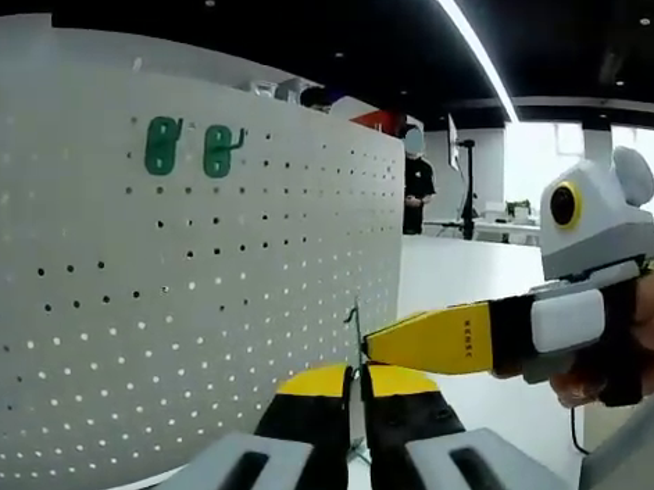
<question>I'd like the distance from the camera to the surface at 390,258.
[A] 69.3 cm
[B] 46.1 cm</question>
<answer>[B] 46.1 cm</answer>
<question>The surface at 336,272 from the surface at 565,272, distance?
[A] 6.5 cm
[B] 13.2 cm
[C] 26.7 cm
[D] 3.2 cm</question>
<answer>[C] 26.7 cm</answer>
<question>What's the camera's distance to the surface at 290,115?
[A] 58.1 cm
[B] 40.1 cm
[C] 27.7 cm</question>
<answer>[C] 27.7 cm</answer>
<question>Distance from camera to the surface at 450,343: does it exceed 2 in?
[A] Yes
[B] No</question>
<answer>[A] Yes</answer>
